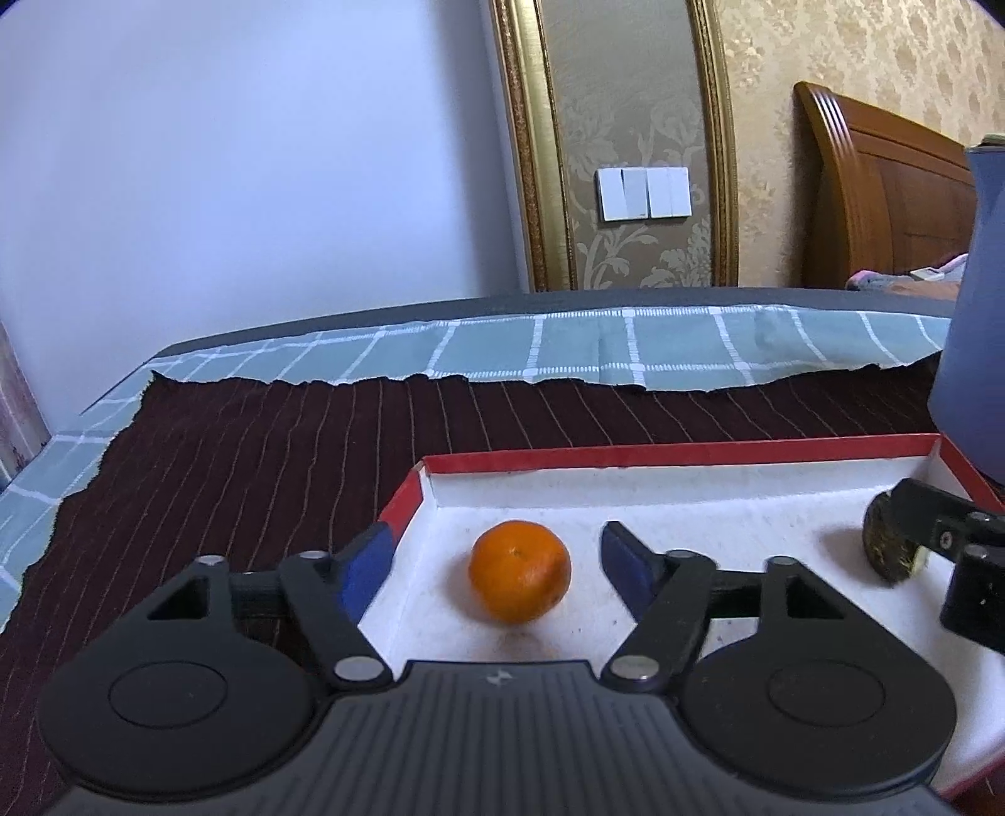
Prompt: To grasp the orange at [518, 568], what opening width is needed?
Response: 0.040 m.

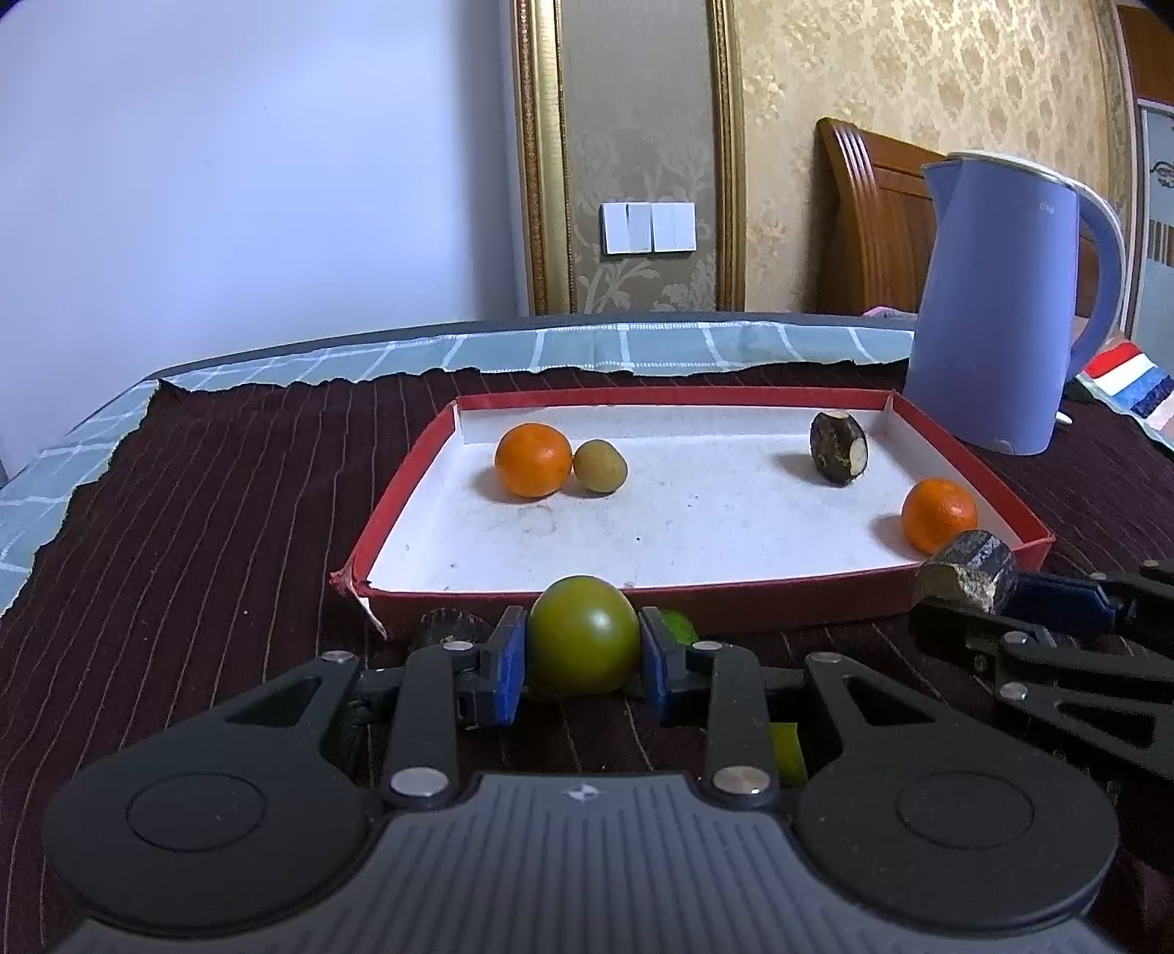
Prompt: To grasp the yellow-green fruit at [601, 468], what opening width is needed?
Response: 0.030 m.

